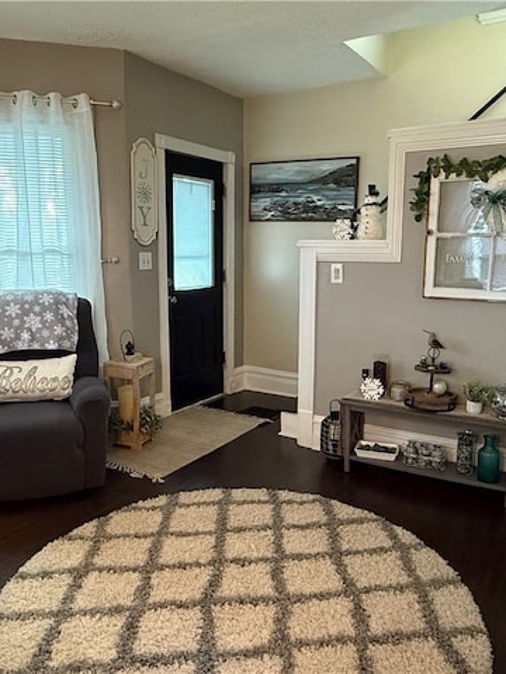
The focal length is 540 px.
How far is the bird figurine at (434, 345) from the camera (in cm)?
322.7
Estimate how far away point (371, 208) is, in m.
3.434
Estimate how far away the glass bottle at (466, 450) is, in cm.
306.1
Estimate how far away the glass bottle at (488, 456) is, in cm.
294.7
